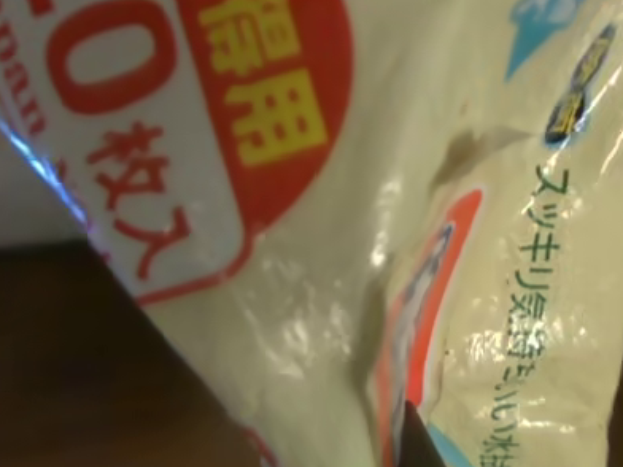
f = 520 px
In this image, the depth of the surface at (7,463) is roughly 25.9 cm.
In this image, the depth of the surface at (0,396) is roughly 27.3 cm.
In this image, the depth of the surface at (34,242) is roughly 31.7 cm.
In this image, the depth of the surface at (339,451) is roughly 6.6 cm.
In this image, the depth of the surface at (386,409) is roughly 7.1 cm.
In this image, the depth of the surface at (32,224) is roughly 31.7 cm.
